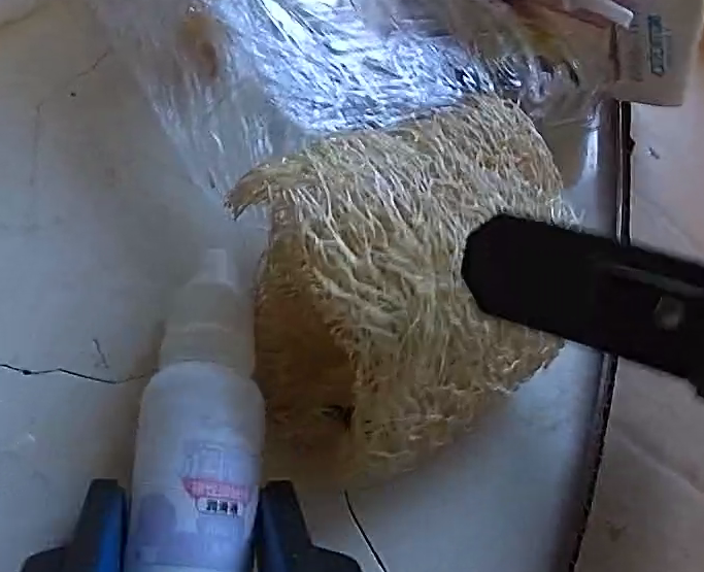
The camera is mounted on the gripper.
Query: Say which is more distant from the camera: the spot at pixel 533,39 or the small white bottle at 197,480.
Result: the spot at pixel 533,39
Query: Now determine: the spot at pixel 668,481 or the spot at pixel 0,90, which is farther from the camera?
Result: the spot at pixel 668,481
Query: How do the spot at pixel 336,149 and the spot at pixel 524,514 compare, which is closer to the camera?
Result: the spot at pixel 336,149
Query: The spot at pixel 177,512 is how far from the camera? Measure in inches. Round it. Say it as you would aloud.
Result: four inches
